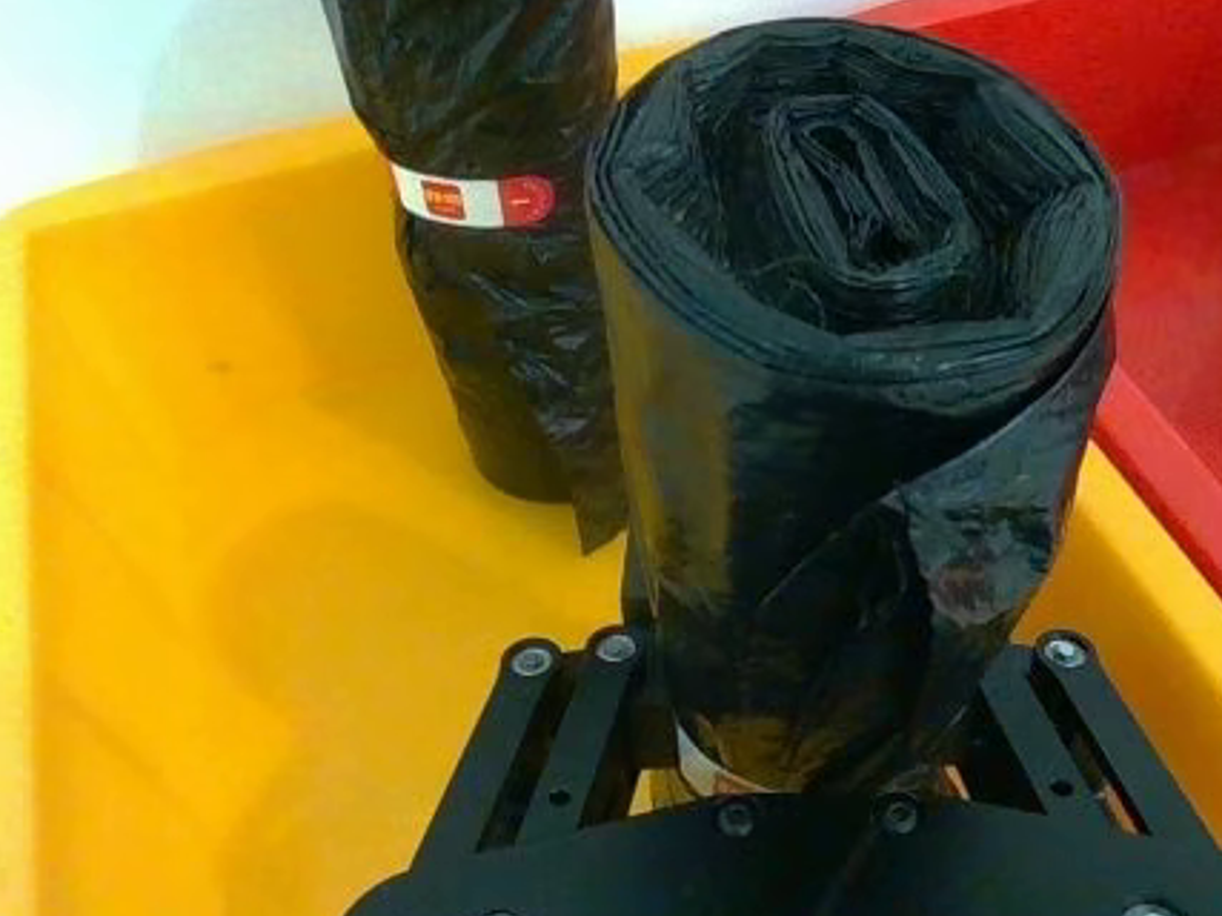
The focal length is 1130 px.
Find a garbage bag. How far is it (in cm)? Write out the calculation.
Position in the image: (854, 233)
Edges: (619, 405), (1094, 405)
Span in pixels = 1094 - 619 = 475 px
Physical span ≈ 4.3 cm
Distance from the camera = focal length · physical span / span in pixels = 1130 · 4.3 / 475 = 10.2 cm
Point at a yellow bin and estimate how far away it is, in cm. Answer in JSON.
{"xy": [256, 585], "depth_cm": 25.7}
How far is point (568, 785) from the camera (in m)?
0.129
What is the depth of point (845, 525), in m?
0.098
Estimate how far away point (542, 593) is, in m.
0.257
